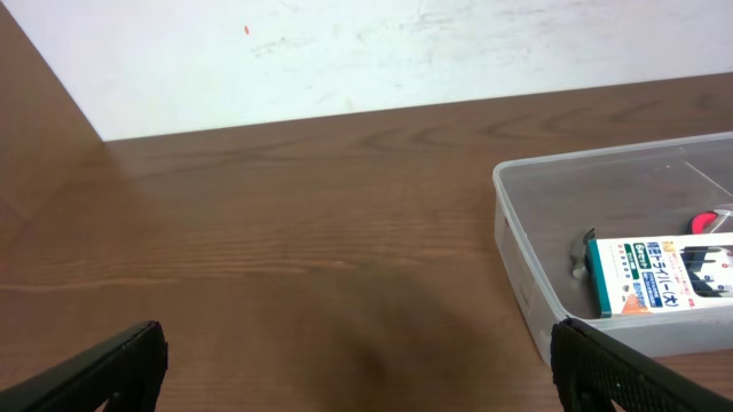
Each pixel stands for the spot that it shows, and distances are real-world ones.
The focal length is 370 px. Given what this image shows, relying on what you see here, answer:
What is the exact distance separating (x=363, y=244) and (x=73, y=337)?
1.115 ft

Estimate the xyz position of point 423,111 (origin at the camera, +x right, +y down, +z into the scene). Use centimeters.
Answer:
(9.5, -16.8, 65.9)

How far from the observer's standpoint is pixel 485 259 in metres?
0.419

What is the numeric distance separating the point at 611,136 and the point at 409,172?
30.5cm

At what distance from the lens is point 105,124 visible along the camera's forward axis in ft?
2.300

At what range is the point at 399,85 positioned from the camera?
633 mm

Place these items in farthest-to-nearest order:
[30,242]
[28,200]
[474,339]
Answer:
1. [28,200]
2. [30,242]
3. [474,339]

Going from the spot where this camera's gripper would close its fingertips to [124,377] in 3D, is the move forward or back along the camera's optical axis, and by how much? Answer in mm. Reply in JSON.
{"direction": "back", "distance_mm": 22}

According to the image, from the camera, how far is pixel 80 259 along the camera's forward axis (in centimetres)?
49.6

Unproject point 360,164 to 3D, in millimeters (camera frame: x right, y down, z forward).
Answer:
(-14, -65, 570)

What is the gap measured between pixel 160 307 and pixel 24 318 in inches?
6.66

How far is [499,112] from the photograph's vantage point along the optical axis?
2.054ft

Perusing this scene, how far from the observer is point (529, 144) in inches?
21.87

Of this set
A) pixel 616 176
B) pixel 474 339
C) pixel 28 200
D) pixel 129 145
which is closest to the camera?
pixel 474 339

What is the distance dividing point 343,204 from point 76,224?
0.406 m

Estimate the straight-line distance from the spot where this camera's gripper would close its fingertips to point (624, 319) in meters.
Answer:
0.238

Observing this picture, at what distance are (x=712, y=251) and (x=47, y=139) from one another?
903 mm

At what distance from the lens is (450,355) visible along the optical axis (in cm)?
34.6

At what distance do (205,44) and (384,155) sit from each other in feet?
1.111

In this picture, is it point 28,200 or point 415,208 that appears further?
point 28,200

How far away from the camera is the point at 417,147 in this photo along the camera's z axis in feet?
1.917

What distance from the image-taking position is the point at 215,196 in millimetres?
558

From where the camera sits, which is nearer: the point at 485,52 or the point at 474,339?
the point at 474,339

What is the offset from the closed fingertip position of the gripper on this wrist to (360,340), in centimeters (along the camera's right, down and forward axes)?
(-0.8, 9.9, 27.2)

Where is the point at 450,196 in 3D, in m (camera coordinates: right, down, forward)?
(0.109, -0.014, 0.497)

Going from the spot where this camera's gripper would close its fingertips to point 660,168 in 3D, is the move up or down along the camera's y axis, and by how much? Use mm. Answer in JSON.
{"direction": "up", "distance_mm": 75}

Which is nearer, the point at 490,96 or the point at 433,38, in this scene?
the point at 433,38
